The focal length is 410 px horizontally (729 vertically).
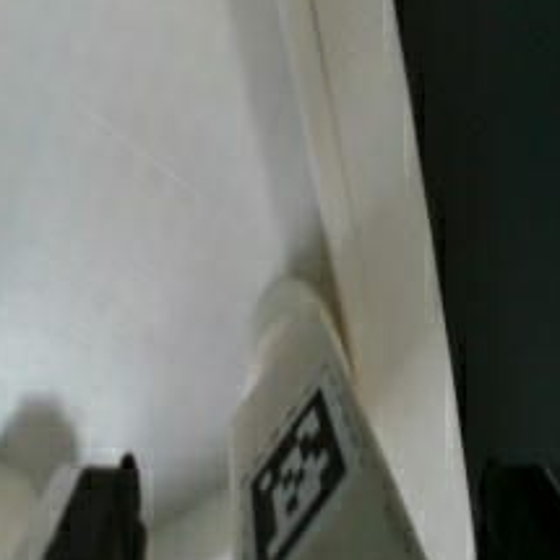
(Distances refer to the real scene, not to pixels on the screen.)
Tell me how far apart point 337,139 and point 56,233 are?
0.320 feet

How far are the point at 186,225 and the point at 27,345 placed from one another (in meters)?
0.062

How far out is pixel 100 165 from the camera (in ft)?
0.458

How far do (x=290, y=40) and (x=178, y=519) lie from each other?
0.107 meters

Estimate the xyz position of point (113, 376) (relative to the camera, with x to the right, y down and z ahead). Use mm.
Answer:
(-60, 20, 150)

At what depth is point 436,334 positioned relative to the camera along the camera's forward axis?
12.5 centimetres

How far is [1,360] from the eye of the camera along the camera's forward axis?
148mm

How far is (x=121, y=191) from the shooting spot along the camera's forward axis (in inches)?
5.56

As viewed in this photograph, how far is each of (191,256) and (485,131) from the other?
106 mm

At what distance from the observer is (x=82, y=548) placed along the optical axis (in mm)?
68

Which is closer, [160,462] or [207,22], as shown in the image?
[207,22]

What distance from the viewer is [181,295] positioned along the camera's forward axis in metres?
0.147

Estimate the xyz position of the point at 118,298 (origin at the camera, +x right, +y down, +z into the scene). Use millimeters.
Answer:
(-57, 4, 146)

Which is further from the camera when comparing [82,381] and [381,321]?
[82,381]

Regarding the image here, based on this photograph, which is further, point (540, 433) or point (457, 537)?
point (540, 433)

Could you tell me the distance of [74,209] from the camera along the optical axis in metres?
0.141

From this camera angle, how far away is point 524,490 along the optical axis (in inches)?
2.97

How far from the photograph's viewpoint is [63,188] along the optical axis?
14.0cm

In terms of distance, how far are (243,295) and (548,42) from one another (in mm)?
116

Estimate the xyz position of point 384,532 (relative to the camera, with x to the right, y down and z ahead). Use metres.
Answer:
(0.017, 0.023, 0.067)

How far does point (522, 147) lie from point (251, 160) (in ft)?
0.314
